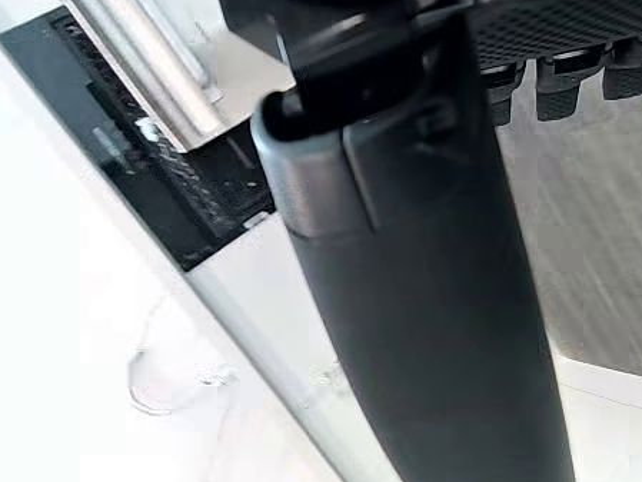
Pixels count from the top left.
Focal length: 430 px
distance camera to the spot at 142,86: 96.6 cm
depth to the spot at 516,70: 12.7 cm
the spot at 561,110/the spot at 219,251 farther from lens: the spot at 219,251
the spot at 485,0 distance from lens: 4.9 cm
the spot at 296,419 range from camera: 110.9 cm
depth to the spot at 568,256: 84.7 cm
